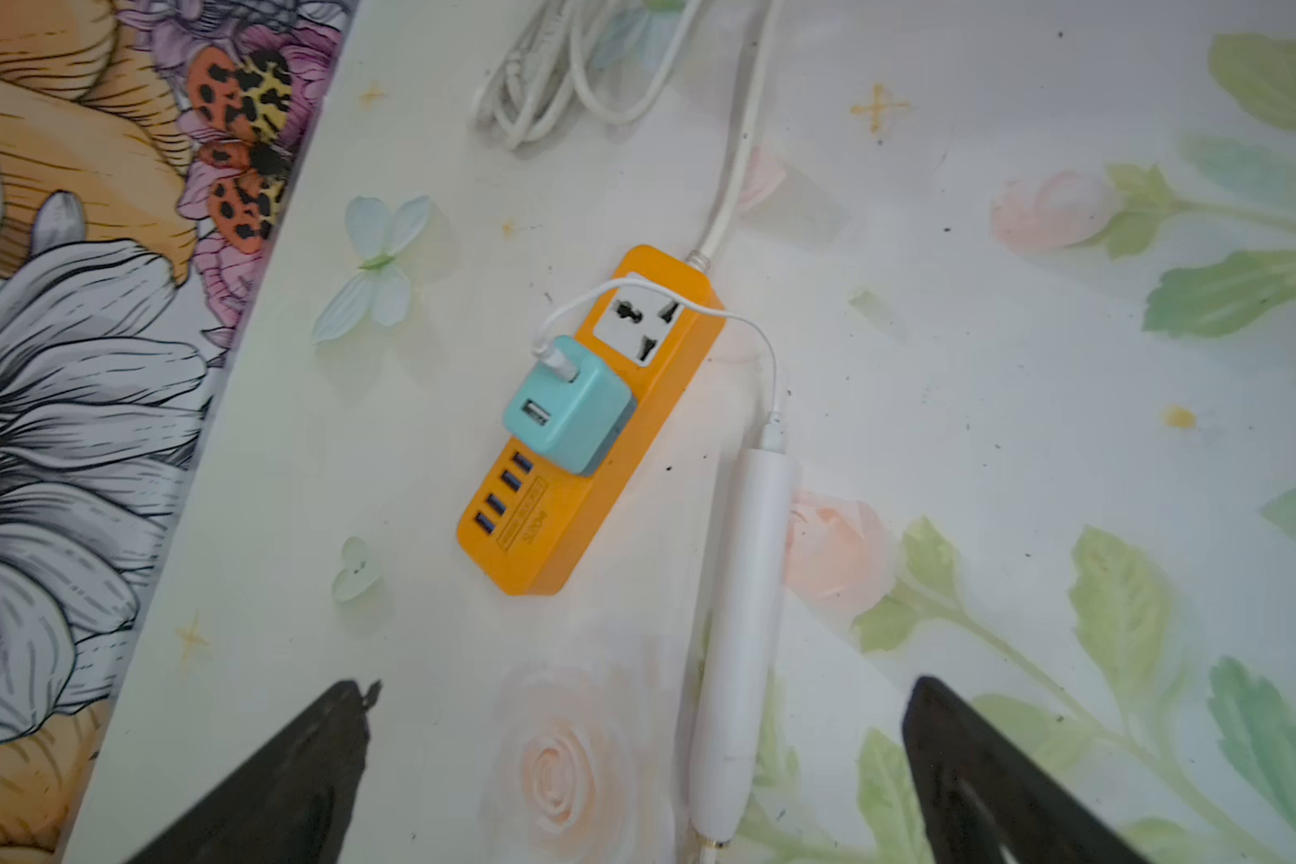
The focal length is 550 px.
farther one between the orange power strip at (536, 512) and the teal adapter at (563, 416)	the orange power strip
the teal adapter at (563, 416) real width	4.4 cm
